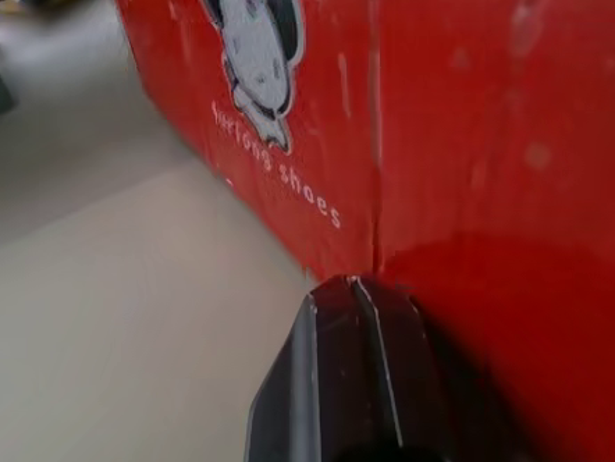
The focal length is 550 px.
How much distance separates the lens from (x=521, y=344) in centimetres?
6.8

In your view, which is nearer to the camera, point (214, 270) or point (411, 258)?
point (411, 258)

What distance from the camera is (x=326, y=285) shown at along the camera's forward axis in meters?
0.08

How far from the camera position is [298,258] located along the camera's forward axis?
0.13 metres

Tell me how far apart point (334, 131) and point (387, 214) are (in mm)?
17

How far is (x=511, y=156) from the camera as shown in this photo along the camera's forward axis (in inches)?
2.43

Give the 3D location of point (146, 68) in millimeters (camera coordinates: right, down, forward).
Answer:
(-56, -56, 192)

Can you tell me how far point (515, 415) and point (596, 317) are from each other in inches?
0.83

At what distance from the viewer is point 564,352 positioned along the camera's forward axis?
63 millimetres

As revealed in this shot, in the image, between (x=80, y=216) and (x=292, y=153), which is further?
(x=80, y=216)

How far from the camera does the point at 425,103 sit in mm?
69

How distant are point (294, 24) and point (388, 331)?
0.05 metres

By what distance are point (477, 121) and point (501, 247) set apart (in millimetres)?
15

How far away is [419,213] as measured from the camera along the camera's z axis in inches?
3.06

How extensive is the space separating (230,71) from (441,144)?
64mm

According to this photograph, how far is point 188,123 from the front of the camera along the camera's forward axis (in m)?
0.18

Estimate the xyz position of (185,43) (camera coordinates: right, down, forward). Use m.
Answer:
(-0.030, -0.047, 0.139)

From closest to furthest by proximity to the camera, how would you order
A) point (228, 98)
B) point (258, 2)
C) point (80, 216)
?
point (258, 2) < point (228, 98) < point (80, 216)

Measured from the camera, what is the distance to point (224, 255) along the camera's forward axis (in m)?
0.14

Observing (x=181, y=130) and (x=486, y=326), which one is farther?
(x=181, y=130)

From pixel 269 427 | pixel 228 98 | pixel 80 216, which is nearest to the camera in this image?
pixel 269 427

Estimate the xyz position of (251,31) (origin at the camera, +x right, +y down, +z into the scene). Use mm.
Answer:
(-10, -36, 101)

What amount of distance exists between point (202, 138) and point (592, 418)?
13.5 cm
